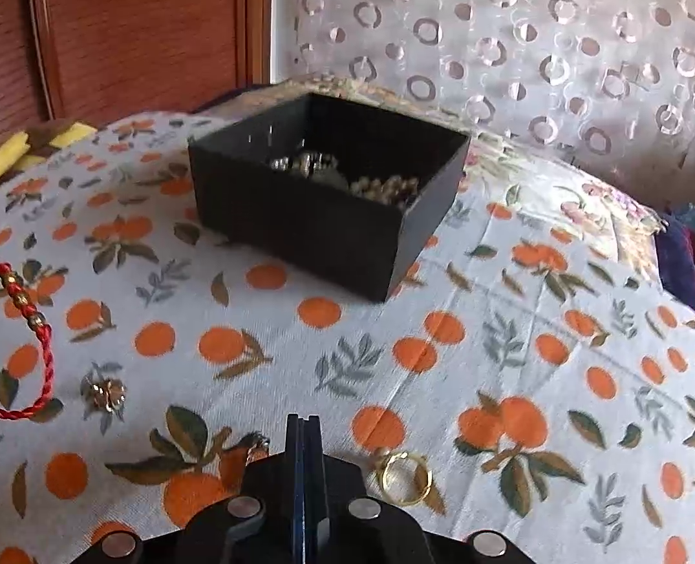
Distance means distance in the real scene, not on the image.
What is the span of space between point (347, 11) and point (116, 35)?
1461 millimetres

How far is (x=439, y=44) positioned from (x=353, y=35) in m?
0.47

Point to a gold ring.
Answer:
(407, 477)

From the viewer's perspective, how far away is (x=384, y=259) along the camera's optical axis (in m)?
0.18

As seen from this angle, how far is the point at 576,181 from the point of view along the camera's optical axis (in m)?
1.05

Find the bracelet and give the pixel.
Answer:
(36, 339)

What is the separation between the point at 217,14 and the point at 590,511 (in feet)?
4.52

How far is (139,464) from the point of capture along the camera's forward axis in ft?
0.41

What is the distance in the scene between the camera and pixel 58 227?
23.1 centimetres

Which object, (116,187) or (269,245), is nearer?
(269,245)

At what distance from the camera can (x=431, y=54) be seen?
5.808 feet

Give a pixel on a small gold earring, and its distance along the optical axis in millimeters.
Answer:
(108,395), 141 millimeters

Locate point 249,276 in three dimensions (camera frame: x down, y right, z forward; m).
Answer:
(-0.003, -0.052, 0.207)

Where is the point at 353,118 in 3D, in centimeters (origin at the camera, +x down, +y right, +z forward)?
(-12.0, 0.7, 27.6)

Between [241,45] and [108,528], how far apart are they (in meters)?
1.42

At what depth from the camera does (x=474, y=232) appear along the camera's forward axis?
26.1 centimetres

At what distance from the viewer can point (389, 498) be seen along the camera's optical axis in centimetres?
12.9

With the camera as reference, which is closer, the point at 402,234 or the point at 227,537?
the point at 227,537

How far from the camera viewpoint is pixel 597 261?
258 mm

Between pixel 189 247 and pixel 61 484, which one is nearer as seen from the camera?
pixel 61 484
